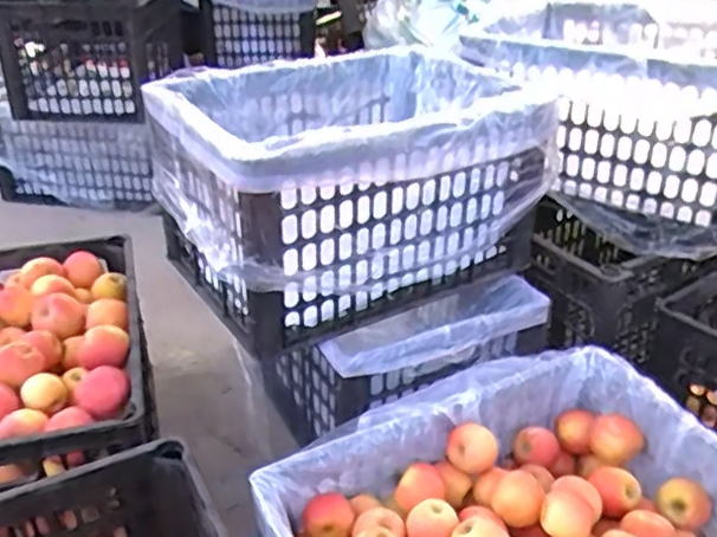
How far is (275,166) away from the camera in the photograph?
76.6 cm

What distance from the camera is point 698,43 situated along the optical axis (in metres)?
1.230

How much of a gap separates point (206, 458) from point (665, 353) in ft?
2.362

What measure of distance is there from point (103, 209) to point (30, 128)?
272mm

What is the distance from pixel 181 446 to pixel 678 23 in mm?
1110

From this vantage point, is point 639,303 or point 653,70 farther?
point 639,303

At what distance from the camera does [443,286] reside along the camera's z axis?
3.383 ft

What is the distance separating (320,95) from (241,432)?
0.583 meters

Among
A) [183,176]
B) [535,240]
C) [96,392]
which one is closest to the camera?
[96,392]

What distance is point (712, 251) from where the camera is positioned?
1.038 metres

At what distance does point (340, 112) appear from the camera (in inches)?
45.98

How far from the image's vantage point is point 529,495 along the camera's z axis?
76.2 cm

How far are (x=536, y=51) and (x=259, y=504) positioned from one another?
0.779 m

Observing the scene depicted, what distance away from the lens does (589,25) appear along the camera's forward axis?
4.376ft

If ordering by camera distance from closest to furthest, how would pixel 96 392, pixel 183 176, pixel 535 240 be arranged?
pixel 96 392, pixel 183 176, pixel 535 240

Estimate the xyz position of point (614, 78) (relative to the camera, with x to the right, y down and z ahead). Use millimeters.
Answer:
(379, -281, 1035)

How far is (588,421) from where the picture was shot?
35.28 inches

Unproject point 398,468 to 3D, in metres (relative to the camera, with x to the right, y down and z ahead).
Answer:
(0.046, 0.234, 0.816)

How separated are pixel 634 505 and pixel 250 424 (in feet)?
2.136

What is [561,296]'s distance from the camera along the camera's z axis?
3.690ft

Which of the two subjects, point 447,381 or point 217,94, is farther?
point 217,94

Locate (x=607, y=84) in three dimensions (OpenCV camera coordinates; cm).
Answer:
(37.3, -27.6, 104.8)

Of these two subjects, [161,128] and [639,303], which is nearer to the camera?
[161,128]
